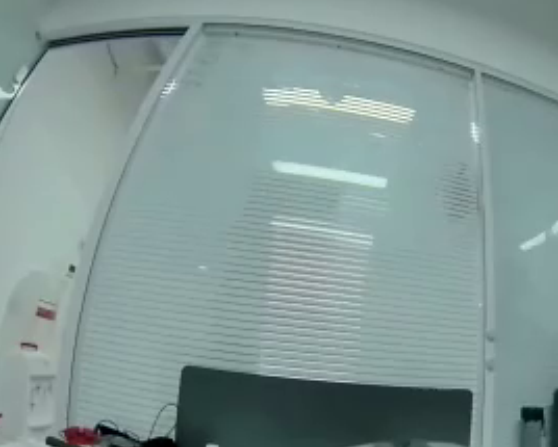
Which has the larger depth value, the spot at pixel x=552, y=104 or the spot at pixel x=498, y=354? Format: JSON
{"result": "spot at pixel x=552, y=104"}

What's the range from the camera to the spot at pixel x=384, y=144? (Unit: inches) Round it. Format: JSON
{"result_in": 42}

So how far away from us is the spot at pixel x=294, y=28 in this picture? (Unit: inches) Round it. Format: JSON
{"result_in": 52}

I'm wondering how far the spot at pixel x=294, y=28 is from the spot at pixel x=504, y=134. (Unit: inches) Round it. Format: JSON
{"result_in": 39}

